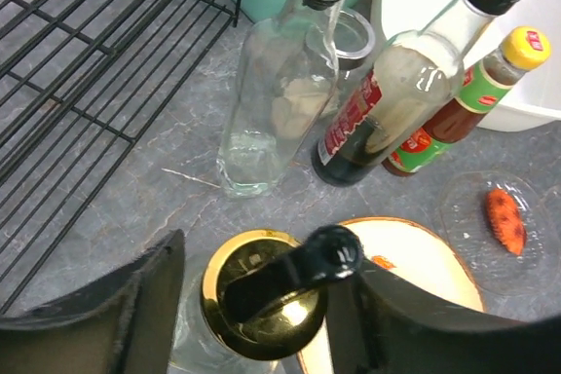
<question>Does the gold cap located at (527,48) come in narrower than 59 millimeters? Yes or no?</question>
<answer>Yes</answer>
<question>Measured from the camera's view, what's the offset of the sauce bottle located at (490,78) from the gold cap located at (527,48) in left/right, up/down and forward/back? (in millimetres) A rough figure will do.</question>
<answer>Left: 12 millimeters, down: 15 millimeters, forward: 25 millimeters</answer>
